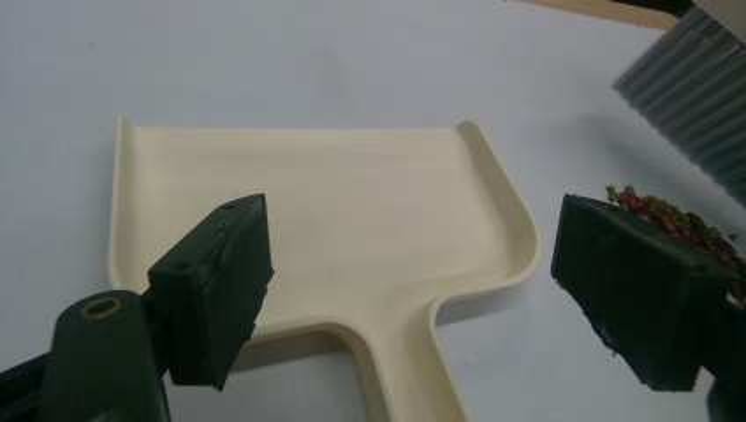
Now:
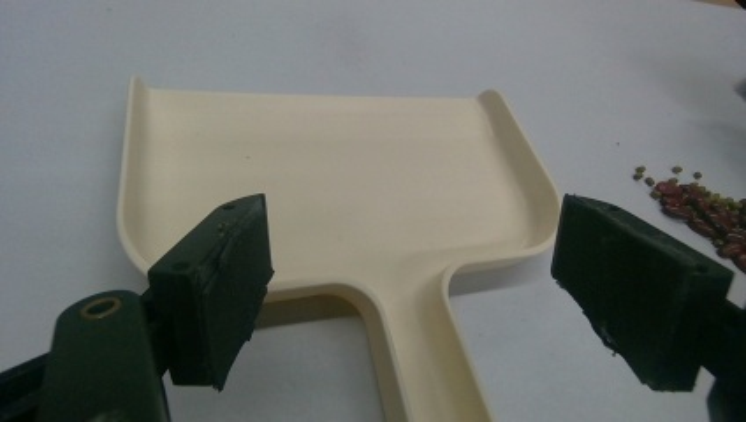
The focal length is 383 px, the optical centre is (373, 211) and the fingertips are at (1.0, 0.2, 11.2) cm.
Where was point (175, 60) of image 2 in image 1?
[161, 97]
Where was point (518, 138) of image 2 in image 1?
[495, 168]
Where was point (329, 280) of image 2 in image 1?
[318, 317]
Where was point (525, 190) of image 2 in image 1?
[503, 219]
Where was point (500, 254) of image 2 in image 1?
[483, 284]
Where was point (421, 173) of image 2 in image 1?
[404, 204]
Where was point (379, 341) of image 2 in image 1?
[369, 376]
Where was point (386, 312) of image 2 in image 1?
[375, 346]
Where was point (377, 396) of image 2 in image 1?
out of view
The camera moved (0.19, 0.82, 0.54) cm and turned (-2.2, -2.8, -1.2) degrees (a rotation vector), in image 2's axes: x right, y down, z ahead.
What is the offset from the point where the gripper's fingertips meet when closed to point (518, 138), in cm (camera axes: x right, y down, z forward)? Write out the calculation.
Match in image 1: (495, 168)
Lens distortion: small
With the camera's turn undone = (495, 168) rotated by (2.2, 2.8, 1.2) degrees = (518, 155)
Shift in y = 155 - 138 = 17 px
Pixels from centre = 155 - 211 = -56 px
Depth = (focal length * move down - pixels from centre * move ahead) / shift = (383 * 0.82 - (-56) * 0.54) / 17 = (314.06 - (-30.24)) / 17 = 344.3 / 17 = 20.3 cm
Right of the camera = (x - centre x) * depth / focal length = (518 - 373) * 20.3 / 383 = 7.7 cm
Down from the camera = (y - centre y) * depth / focal length = (138 - 211) * 20.3 / 383 = -3.9 cm
From the fingertips = (right, down, depth) - fingertips = (7.7, -3.9, 20.3) - (1.0, 0.2, 11.2) = (6.7, -4.1, 9.1) cm
Between the fingers? no
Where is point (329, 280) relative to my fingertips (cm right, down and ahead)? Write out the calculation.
Match in image 1: (318, 317)
Lens distortion: small
With the camera's turn undone = (318, 317) rotated by (2.2, 2.8, 1.2) degrees = (335, 300)
Shift in y = 300 - 280 = 20 px
Pixels from centre = 300 - 211 = 89 px
Depth = (focal length * move down - pixels from centre * move ahead) / shift = (383 * 0.82 - 89 * 0.54) / 20 = (314.06 - 48.06) / 20 = 266 / 20 = 13.3 cm
Right of the camera = (x - centre x) * depth / focal length = (329 - 373) * 13.3 / 383 = -1.5 cm
Down from the camera = (y - centre y) * depth / focal length = (280 - 211) * 13.3 / 383 = 2.4 cm
From the fingertips = (right, down, depth) - fingertips = (-1.5, 2.4, 13.3) - (1.0, 0.2, 11.2) = (-2.5, 2.2, 2.1) cm
Between the fingers? no
